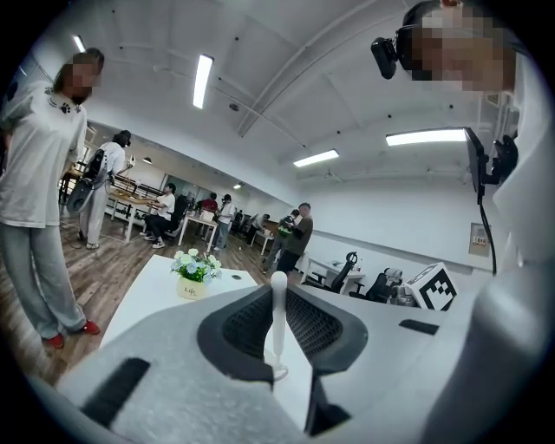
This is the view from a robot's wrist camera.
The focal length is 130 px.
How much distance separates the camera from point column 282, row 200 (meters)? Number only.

4.37

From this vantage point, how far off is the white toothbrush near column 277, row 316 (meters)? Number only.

0.09

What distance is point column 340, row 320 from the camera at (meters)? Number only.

0.05

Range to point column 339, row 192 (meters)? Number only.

3.49

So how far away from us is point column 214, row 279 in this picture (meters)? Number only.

0.59

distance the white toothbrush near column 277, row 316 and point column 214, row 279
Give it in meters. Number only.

0.63

